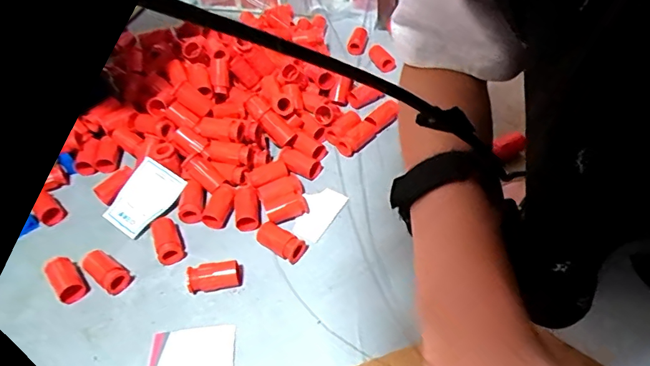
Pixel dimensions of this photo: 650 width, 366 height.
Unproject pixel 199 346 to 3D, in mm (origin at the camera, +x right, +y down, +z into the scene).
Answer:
(-107, 139, 405)

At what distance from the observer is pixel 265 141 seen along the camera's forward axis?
56.2 cm

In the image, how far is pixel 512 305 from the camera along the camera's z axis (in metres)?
0.223

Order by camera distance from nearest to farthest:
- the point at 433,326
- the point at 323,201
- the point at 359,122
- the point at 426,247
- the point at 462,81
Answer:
1. the point at 433,326
2. the point at 426,247
3. the point at 462,81
4. the point at 323,201
5. the point at 359,122

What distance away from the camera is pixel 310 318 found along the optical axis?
42.0 cm

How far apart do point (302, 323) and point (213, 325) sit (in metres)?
0.078

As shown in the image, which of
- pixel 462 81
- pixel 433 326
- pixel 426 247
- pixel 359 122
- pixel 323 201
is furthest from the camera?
pixel 359 122

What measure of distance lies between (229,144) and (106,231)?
0.530 ft

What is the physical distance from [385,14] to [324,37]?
103 mm

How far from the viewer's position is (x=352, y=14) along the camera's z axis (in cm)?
80.2

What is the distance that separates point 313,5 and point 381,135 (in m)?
0.301

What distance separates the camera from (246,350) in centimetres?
40.4

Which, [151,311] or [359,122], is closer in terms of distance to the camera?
[151,311]

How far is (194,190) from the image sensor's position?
0.506 metres

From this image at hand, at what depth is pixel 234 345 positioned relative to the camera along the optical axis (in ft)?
1.323

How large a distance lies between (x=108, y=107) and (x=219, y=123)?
0.173m

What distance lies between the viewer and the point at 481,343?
0.219 meters

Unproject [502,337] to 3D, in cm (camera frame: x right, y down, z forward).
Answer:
(8.0, 7.0, 21.5)

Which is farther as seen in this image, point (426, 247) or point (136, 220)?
point (136, 220)

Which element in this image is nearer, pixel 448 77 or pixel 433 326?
pixel 433 326

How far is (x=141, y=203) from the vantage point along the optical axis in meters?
0.522

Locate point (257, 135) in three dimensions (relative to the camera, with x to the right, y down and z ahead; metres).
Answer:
(-0.076, -0.054, 0.543)

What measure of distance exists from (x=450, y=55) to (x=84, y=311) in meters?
0.390
